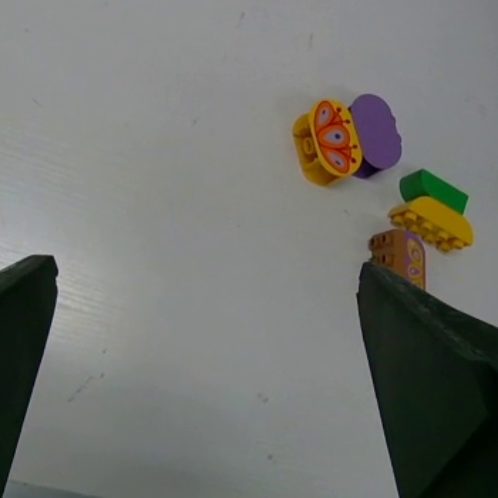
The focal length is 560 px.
**If the green brick at (417, 184) slid straight away from the gripper, which way would it move across this image, left or right?**
right

**If the gripper sweeps from the far right of the camera view to the far left, does it pass the green brick at (417, 184) before or after passing its current position?**
before

